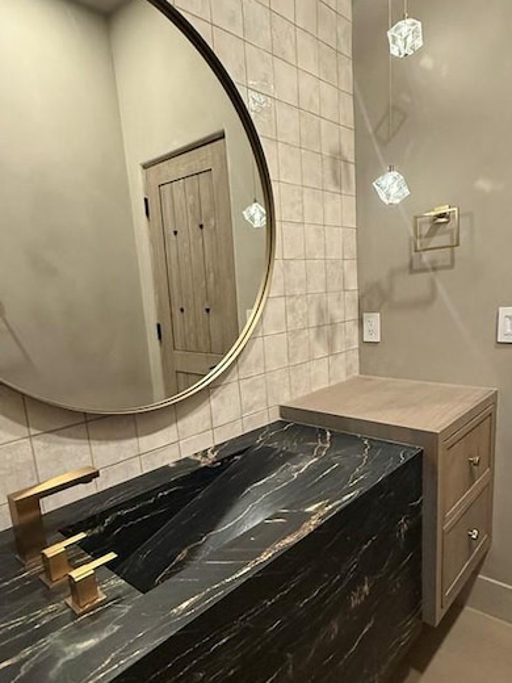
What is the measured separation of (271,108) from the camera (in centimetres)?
146

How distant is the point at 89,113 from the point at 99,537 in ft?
3.08

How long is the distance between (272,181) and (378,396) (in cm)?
81

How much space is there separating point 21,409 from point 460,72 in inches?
65.3

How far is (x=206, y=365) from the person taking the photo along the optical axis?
1287 millimetres

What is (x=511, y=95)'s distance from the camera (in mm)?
1442

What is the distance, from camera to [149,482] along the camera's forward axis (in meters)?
1.10

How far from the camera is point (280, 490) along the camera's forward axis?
3.51 feet

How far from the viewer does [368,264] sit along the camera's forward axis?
1.81 metres

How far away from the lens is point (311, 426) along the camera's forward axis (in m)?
1.45

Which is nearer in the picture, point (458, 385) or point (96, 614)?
point (96, 614)

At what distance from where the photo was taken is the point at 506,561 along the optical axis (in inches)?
62.1

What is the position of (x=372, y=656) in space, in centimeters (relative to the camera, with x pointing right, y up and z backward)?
(30, -80, -106)

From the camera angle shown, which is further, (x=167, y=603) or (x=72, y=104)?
(x=72, y=104)

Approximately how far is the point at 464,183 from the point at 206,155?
2.90ft

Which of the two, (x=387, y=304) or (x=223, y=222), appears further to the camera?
(x=387, y=304)

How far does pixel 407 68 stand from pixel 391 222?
0.51 metres

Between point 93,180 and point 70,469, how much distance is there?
0.66 meters

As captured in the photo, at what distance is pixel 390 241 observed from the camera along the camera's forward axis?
1740 millimetres

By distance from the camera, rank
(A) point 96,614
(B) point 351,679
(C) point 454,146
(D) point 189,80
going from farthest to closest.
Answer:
(C) point 454,146 > (D) point 189,80 > (B) point 351,679 > (A) point 96,614

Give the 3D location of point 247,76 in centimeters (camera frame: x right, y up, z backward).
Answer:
(-2, 77, -139)

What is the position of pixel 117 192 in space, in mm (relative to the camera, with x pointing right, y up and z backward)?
(-326, 348, -1115)

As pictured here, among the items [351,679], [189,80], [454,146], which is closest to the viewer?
[351,679]
